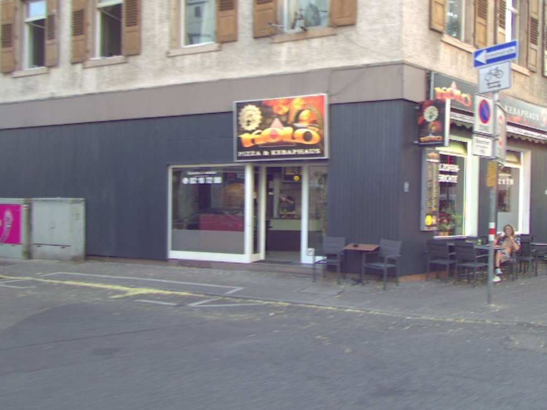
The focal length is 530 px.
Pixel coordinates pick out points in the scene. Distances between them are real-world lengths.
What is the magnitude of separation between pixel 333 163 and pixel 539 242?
199 inches

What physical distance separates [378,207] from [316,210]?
7.55 feet

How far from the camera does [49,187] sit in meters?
14.9

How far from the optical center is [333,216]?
11197mm

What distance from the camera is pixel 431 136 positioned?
34.6ft

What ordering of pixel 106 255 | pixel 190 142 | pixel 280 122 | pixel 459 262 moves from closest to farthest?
pixel 459 262 < pixel 280 122 < pixel 190 142 < pixel 106 255

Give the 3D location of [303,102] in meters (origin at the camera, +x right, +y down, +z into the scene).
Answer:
(0.64, -2.09, 11.24)

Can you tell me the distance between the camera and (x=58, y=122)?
14.6m

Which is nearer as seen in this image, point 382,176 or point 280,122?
point 382,176

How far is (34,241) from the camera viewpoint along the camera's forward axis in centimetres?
1435

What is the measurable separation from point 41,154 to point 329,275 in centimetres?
902

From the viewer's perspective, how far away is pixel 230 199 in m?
17.7

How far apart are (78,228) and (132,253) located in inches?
65.5

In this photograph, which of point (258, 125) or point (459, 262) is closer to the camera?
point (459, 262)

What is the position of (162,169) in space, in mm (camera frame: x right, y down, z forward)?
(-2740, -833, 13132)

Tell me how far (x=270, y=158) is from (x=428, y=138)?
11.1 feet

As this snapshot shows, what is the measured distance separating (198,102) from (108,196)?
352 cm

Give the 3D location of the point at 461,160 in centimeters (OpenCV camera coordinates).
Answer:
(460, -105, 1305)

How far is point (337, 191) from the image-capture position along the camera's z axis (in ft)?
36.7

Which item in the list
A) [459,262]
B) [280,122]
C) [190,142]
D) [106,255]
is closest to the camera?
[459,262]

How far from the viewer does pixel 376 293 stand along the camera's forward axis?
31.2ft

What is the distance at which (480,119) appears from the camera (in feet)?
27.7

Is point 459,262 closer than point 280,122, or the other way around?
point 459,262
